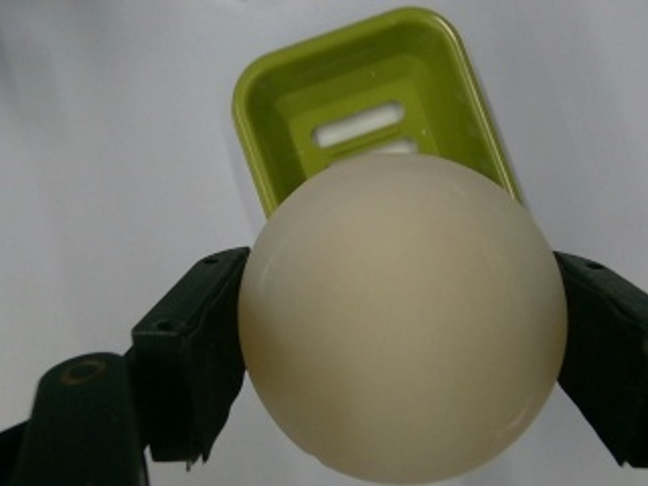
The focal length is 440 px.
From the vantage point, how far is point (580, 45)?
19.5 centimetres

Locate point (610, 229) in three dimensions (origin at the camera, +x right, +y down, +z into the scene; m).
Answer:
(0.129, -0.006, 0.190)

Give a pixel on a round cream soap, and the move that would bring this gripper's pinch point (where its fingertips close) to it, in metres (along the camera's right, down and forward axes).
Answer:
(403,316), offset (-0.002, 0.004, -0.037)

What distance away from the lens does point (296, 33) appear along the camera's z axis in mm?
208

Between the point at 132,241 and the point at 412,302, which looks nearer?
the point at 412,302

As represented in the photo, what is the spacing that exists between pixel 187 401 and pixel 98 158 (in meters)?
0.181

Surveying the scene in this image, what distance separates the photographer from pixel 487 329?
2.93 inches

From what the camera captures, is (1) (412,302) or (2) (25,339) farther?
(2) (25,339)

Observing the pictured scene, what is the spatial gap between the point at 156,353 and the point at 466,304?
0.050 m

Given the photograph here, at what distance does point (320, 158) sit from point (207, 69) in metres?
0.071

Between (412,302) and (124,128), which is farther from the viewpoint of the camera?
(124,128)

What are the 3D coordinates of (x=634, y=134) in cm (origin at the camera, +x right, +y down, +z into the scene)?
(14.2, -4.9, 19.1)

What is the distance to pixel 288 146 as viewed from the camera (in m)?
0.196

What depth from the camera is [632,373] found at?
2.61 inches

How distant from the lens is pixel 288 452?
0.197 meters

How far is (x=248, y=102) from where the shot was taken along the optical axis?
0.175m

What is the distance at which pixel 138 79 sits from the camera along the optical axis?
21.5 centimetres
